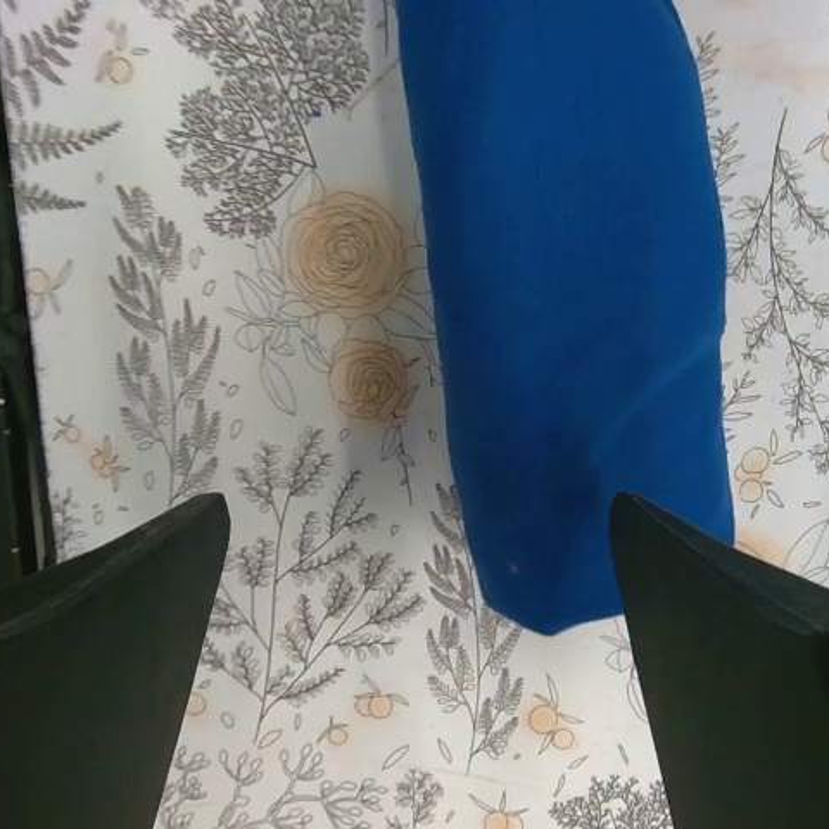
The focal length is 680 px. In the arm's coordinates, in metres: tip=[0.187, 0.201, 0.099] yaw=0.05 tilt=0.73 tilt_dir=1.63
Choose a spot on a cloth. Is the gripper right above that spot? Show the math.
Cloth: pixel (579, 249)
Spot straight below the gripper: (423, 444)
Gap right in the picture: about 0.038 m
Gap up in the picture: about 0.058 m
Picture right, in the arm's axes = (cos(yaw), sin(yaw)) = (cos(0.05), sin(0.05)) = (0.999, 0.050)
Picture up, in the arm's axes = (-sin(yaw), cos(yaw)) = (-0.050, 0.999)
Move = gap right * picture right + gap up * picture up = 0.038 * (0.999, 0.050) + 0.058 * (-0.050, 0.999) = (0.035, 0.060) m
New position = tip + move = (0.187, 0.201) + (0.035, 0.060) = (0.222, 0.261) m
Distance to move = sqrt(0.035^2 + 0.060^2) = 0.069 m
Lined up (within 0.02 m)? 0.069 >= 0.02, so no
